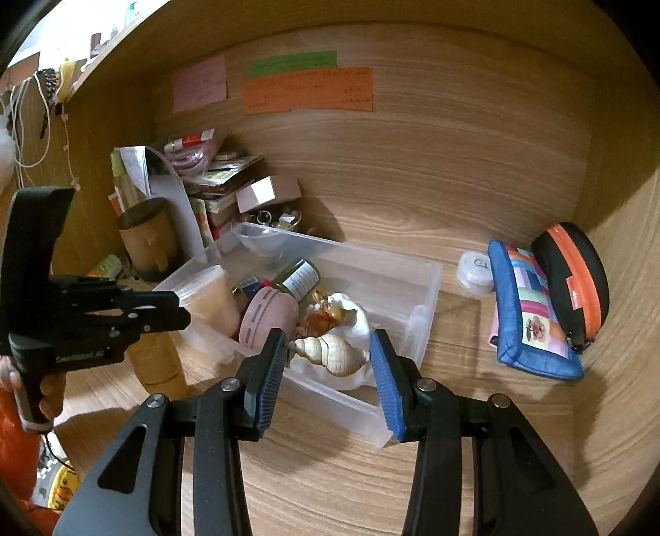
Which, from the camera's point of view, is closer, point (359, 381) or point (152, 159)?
point (359, 381)

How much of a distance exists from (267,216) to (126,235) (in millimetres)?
219

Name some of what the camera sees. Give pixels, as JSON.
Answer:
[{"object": "clear bin", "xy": [417, 289]}]

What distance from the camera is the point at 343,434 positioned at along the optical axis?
18.5 centimetres

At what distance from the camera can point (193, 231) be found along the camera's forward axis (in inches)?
13.96

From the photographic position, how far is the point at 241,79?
297mm

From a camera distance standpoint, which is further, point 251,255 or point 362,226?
point 362,226

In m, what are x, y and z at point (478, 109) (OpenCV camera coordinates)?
(0.186, -0.202, 0.220)

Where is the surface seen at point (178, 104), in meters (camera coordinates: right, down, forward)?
(-0.286, -0.331, 0.350)

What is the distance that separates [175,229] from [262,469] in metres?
0.37

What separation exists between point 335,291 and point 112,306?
9.81 inches

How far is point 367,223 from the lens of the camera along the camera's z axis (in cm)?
38.1

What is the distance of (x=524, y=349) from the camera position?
6.91 inches

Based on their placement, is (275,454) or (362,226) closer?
(275,454)

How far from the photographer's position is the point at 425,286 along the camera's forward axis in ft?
0.83

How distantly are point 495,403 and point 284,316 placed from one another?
0.17 metres

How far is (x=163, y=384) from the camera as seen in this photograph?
0.17 m

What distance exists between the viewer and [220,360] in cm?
24.3
